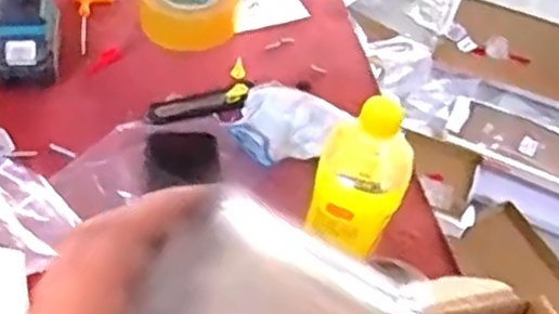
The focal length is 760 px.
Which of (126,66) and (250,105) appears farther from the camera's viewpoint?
(126,66)

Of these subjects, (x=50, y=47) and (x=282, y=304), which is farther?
(x=50, y=47)

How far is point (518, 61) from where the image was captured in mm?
2271

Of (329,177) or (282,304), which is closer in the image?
(282,304)

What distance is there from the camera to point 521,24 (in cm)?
238.4

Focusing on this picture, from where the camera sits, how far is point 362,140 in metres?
0.618

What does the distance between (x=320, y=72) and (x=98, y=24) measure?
0.296m

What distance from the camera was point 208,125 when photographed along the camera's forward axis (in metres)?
0.853

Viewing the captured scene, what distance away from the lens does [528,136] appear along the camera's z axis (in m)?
2.075

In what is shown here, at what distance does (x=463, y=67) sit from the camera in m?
2.188

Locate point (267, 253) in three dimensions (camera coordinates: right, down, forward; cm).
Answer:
(-0.5, 3.8, 30.0)

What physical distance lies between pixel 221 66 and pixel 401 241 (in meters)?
0.324

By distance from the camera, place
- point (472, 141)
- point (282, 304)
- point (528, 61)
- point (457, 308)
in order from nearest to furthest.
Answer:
1. point (282, 304)
2. point (457, 308)
3. point (472, 141)
4. point (528, 61)

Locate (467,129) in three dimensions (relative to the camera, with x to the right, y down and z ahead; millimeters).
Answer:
(489, -74, 2057)

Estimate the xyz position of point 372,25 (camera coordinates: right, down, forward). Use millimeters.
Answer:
(271, -390, 2274)

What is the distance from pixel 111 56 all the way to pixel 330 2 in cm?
32.1

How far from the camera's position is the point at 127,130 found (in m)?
0.824

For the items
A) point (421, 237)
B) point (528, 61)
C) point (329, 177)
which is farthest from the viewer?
point (528, 61)

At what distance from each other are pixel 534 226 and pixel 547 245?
1.95 inches

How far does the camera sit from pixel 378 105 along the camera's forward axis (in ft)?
2.011

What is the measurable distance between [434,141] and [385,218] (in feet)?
4.299

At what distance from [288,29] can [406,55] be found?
1186 millimetres

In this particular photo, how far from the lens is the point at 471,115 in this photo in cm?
208.9
